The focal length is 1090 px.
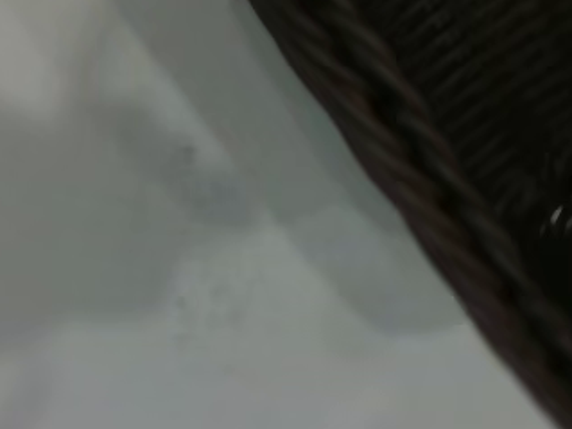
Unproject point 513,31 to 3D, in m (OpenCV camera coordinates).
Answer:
(0.069, -0.055, 0.335)

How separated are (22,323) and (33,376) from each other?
1.5 centimetres

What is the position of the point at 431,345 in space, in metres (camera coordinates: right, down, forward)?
(0.046, 0.042, 0.349)

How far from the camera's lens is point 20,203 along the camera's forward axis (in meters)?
0.295

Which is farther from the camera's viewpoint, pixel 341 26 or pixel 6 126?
pixel 6 126

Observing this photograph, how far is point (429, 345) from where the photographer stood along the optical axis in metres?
0.349

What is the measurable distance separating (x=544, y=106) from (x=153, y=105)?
0.122 m

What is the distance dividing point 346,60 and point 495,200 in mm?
134

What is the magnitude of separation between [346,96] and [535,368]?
7.5cm

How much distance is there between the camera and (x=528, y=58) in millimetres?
338

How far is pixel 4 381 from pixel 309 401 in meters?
0.092

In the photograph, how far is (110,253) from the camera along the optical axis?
306 millimetres

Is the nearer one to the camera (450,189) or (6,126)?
(450,189)

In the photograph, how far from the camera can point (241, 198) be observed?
31.9 cm

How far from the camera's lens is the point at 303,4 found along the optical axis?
21.4cm

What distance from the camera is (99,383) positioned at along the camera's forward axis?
12.18 inches

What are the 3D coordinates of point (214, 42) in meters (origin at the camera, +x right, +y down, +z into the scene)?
(-0.020, -0.048, 0.311)

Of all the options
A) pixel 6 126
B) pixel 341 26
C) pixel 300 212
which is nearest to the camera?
pixel 341 26

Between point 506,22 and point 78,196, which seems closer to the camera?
point 78,196

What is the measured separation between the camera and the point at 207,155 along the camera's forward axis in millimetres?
314

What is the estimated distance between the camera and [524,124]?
34.0 centimetres

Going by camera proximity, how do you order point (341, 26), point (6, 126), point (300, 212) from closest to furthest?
point (341, 26) → point (6, 126) → point (300, 212)

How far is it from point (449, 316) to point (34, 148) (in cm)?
14.0
